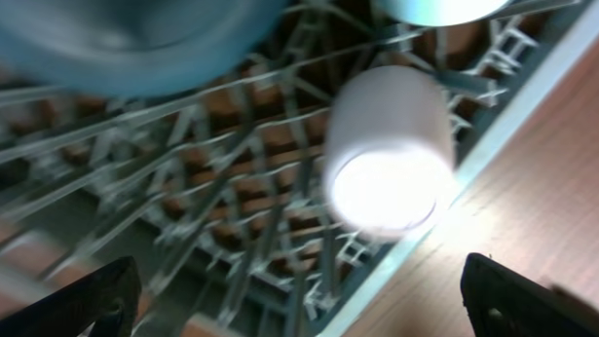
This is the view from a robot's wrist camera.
Input: How much is the distance from the spot at column 13, row 169 to the spot at column 537, row 266?
(1) 19.4 in
(2) 11.4 in
Output: (1) 19.4 in
Input: quick q: the spot at column 537, row 266 under 6 in from the cam?
(1) No
(2) Yes
Output: (1) No
Input: What is the Euclidean distance between the spot at column 547, row 161 and the spot at column 506, row 134?
(1) 2.6 in
(2) 4.0 in
(3) 6.1 in
Output: (1) 2.6 in
Input: Camera distance of the spot at column 13, row 169?
(1) 11.3 in
(2) 5.7 in
Output: (1) 11.3 in
Input: Distance from the spot at column 10, row 234 to the spot at column 323, row 126?
(1) 10.2 in
(2) 6.9 in
(3) 4.7 in
(4) 3.2 in
Output: (1) 10.2 in
Input: What's the z-distance of the spot at column 323, row 126 from the camera?
(1) 18.1 in
(2) 9.9 in
Output: (2) 9.9 in
Input: Guess how far the spot at column 35, row 281 is from the lens.
(1) 5.5 in
(2) 9.0 in
Output: (2) 9.0 in
